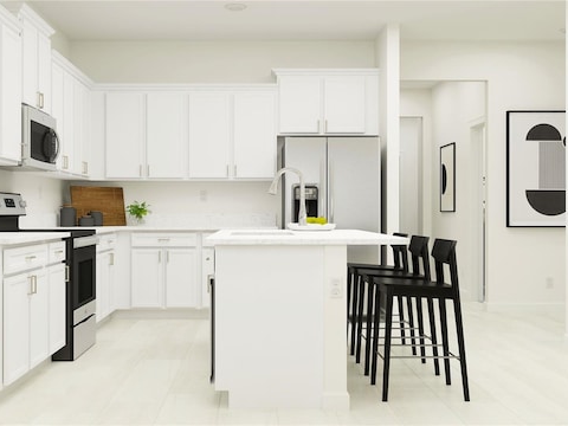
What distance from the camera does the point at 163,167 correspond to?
587 centimetres

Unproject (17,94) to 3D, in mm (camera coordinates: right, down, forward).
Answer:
(-1725, -769, 3876)

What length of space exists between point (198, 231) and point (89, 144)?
4.42 feet

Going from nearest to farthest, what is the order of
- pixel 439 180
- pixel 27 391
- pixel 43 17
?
pixel 27 391, pixel 43 17, pixel 439 180

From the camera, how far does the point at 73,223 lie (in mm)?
5547

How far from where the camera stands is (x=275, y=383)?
3.05 metres

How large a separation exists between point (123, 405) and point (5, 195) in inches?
75.9

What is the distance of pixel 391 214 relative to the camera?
5621 millimetres

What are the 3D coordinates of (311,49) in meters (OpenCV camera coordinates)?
(0.28, -1.65, 6.19)

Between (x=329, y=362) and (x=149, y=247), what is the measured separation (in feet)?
9.61

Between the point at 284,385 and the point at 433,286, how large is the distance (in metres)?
0.90

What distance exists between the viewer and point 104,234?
513 cm

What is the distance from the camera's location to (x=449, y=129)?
739 cm

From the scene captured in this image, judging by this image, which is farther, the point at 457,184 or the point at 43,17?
the point at 457,184

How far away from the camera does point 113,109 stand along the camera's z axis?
581 centimetres

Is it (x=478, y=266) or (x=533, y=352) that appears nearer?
(x=533, y=352)

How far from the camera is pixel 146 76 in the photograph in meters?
6.12

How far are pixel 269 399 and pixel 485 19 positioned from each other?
4.14m

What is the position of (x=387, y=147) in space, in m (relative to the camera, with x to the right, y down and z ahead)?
(0.94, -0.60, 5.63)

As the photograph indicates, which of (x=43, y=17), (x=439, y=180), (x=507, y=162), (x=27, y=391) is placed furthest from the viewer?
(x=439, y=180)

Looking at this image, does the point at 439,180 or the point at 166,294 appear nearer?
the point at 166,294

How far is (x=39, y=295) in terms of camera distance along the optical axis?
348 centimetres

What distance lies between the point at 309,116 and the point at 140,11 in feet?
5.88
